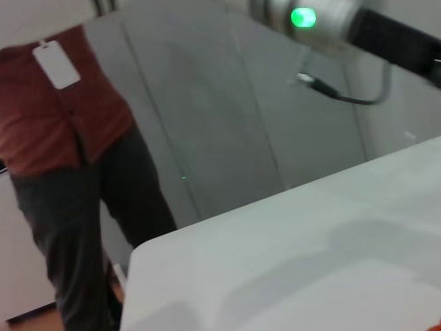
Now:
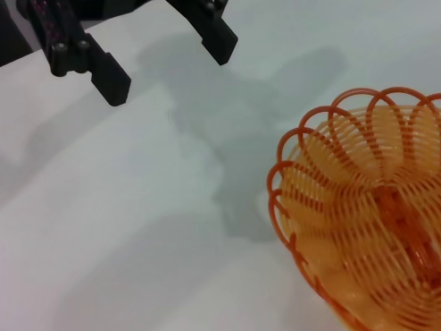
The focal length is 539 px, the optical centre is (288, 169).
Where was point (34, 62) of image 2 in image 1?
[196, 233]
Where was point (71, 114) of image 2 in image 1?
[225, 283]
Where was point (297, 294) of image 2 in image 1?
out of view
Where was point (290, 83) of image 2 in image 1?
[423, 275]
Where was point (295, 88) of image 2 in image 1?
[428, 279]
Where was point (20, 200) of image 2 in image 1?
out of view
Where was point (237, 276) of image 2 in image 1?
out of view
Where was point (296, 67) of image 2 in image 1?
[428, 260]
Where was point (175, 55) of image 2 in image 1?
[316, 237]
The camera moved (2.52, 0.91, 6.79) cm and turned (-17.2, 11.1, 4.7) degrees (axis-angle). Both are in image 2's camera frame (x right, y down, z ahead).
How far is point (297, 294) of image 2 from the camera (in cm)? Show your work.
In image 1: out of view, so can't triangulate
Depth by eye ≈ 32.1 cm
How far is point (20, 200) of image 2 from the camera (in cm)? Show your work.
In image 1: out of view, so can't triangulate
Depth by eye ≈ 45.2 cm
